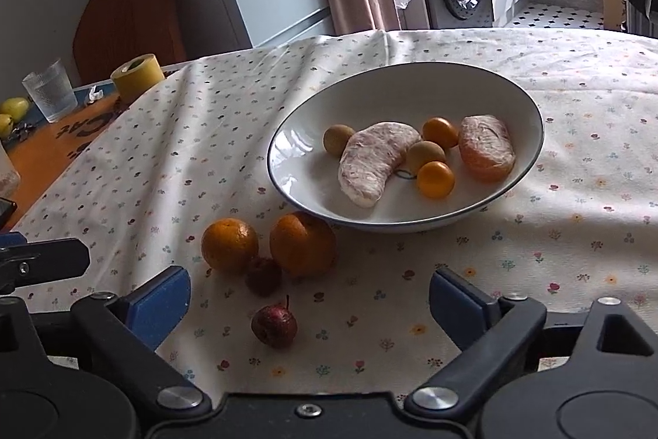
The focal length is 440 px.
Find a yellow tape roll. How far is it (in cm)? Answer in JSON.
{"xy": [142, 73], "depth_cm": 62.9}
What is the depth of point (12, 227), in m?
0.449
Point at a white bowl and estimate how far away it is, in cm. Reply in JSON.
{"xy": [417, 92], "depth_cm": 38.4}
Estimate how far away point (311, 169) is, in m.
0.349
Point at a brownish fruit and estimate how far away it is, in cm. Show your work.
Position in the image: (229, 242)
Edge pixels: (202, 241), (258, 250)
Span in pixels = sqrt((258 - 202)^2 + (250 - 241)^2) = 57 px
Physical span ≈ 3.9 cm
Depth = focal length * physical span / span in pixels = 440 * 3.9 / 57 = 30.1 cm
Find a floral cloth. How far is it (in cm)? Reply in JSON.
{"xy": [638, 205], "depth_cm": 23.1}
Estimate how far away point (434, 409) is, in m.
0.054
